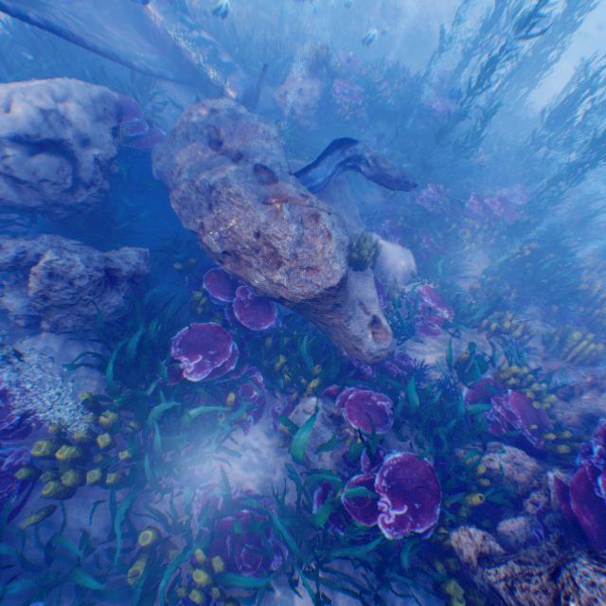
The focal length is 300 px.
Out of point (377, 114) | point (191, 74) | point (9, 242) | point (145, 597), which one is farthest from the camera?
point (377, 114)

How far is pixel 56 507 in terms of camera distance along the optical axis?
12.5ft

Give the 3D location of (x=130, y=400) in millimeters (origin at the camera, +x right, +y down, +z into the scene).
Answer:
(-2651, 1489, 4648)

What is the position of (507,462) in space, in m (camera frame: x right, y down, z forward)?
(3.14, 2.45, 4.65)

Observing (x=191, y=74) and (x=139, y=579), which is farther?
(x=191, y=74)

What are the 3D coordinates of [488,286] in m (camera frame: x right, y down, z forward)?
(5.42, -0.49, 8.88)

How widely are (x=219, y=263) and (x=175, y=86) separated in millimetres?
7660

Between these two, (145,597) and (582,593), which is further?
(145,597)

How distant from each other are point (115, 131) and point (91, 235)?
2.10 m

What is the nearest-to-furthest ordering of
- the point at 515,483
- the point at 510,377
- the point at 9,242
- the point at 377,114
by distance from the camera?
the point at 515,483
the point at 9,242
the point at 510,377
the point at 377,114

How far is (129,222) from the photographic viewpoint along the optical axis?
6219mm

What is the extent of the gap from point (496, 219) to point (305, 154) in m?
6.46

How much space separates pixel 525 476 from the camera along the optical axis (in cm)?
449

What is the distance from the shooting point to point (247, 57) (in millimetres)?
11062

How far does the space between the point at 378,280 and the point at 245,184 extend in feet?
13.8

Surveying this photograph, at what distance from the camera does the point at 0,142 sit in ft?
15.2

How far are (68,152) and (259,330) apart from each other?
4.66 meters

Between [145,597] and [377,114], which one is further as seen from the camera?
[377,114]

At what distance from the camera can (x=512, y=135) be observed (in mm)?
14641

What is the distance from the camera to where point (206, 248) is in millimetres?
5953

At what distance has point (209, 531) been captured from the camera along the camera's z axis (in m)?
3.91

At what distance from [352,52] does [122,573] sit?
64.8 ft

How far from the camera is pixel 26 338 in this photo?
4930mm
